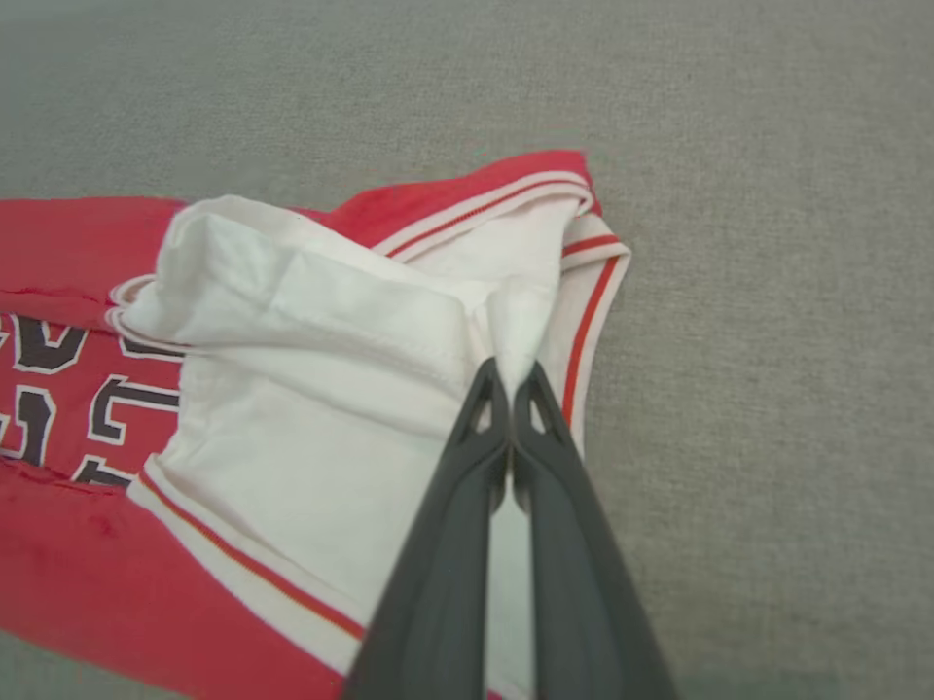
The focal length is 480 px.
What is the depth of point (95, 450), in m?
0.170
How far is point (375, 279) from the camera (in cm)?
13.8
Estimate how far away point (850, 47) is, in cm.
20.3
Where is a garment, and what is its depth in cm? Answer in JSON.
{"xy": [498, 244], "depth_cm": 15.4}
